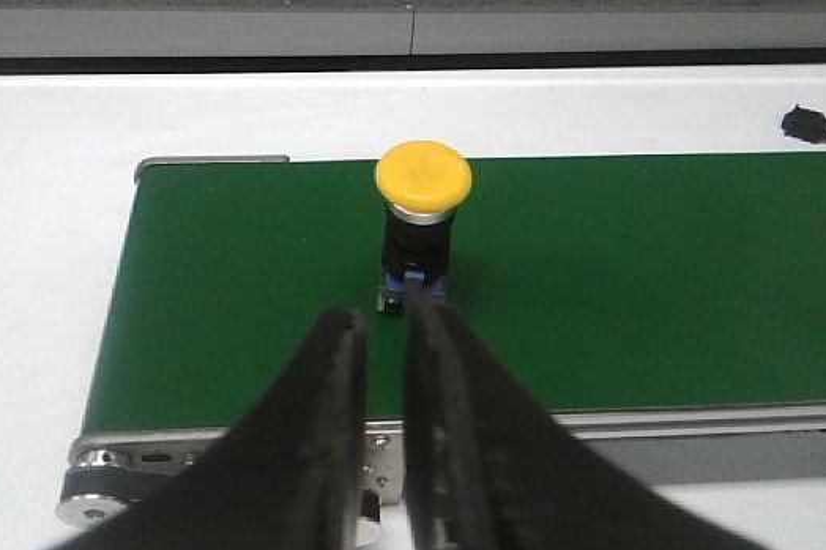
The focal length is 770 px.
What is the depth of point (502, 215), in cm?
39.0
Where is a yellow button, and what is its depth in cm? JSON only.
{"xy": [421, 174], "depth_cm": 29.1}
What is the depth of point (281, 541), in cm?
6.1
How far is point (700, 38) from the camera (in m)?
0.596
